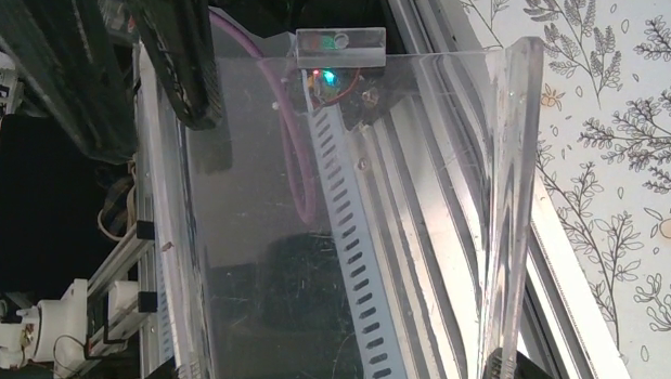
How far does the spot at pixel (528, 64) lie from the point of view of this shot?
100 mm or so.
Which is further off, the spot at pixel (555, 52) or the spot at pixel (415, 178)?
I think the spot at pixel (555, 52).
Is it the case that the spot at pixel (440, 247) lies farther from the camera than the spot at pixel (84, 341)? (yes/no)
no
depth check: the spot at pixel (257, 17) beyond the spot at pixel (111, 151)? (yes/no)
yes
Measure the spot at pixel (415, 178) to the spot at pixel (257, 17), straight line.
About 268 mm.
